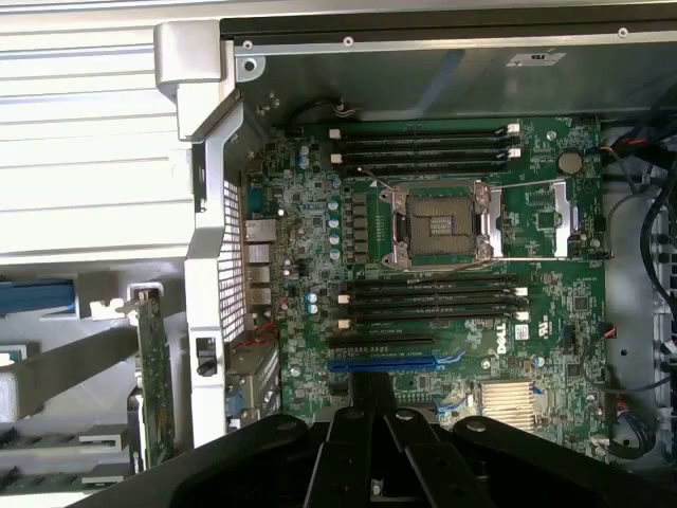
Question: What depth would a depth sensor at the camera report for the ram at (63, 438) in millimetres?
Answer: 372 millimeters

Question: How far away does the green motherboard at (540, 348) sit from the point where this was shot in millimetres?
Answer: 358 millimeters

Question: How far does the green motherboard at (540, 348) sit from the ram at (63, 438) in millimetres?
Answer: 431 millimeters

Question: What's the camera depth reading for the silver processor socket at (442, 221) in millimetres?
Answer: 355 millimeters

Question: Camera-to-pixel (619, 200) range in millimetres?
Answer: 355 millimeters

